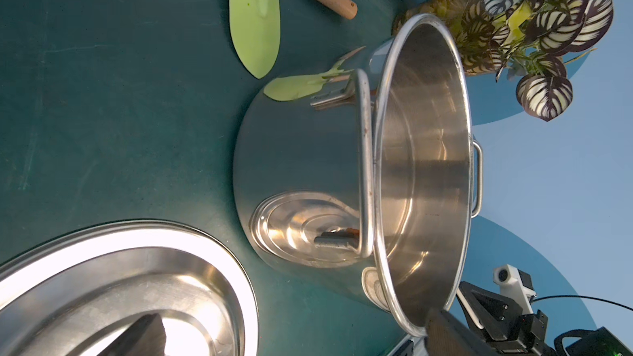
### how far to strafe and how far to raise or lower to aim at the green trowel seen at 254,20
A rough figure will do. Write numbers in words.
left by five centimetres, up by seven centimetres

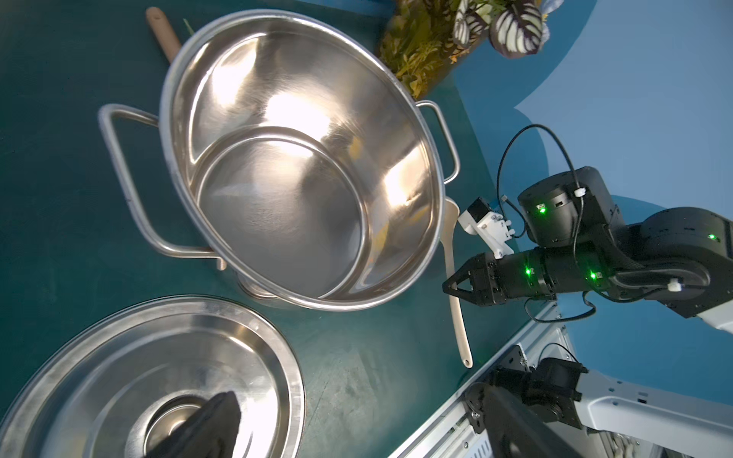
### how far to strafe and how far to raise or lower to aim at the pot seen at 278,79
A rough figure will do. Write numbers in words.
left by nine centimetres, up by eleven centimetres

